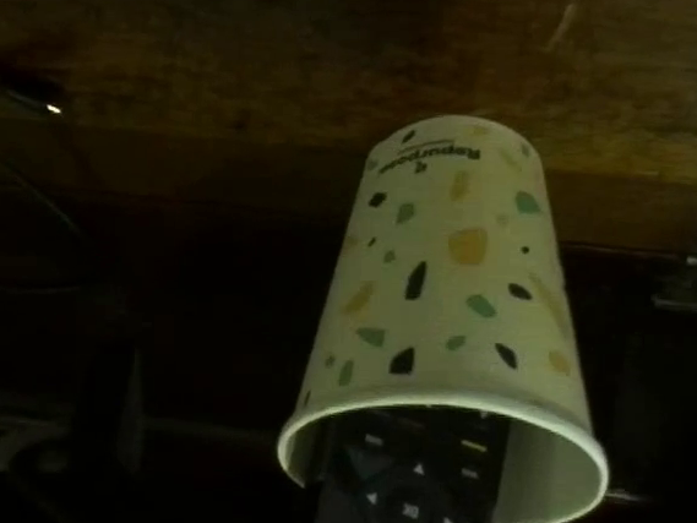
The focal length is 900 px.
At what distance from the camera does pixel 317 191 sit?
347mm

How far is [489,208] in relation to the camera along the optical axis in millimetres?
275

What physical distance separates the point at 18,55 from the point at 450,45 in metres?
0.15

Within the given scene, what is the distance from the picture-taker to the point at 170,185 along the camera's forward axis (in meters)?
0.35

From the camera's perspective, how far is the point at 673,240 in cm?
34.8

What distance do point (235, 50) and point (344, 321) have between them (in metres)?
0.10

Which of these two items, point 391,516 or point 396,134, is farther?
point 396,134

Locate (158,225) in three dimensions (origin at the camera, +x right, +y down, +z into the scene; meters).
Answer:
(-0.081, -0.015, 0.376)

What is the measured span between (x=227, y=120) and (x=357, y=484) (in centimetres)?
14.1

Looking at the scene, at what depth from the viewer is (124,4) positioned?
0.28m

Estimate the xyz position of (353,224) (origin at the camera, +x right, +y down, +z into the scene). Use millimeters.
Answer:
(1, -12, 300)

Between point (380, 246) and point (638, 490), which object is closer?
point (380, 246)

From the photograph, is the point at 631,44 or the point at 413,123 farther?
the point at 413,123

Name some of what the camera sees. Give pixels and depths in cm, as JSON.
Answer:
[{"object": "blk remote ctrl", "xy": [409, 516], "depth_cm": 24.5}]

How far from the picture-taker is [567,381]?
242mm

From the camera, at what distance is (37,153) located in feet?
1.14

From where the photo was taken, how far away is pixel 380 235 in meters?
0.28

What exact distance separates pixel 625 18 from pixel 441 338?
110mm
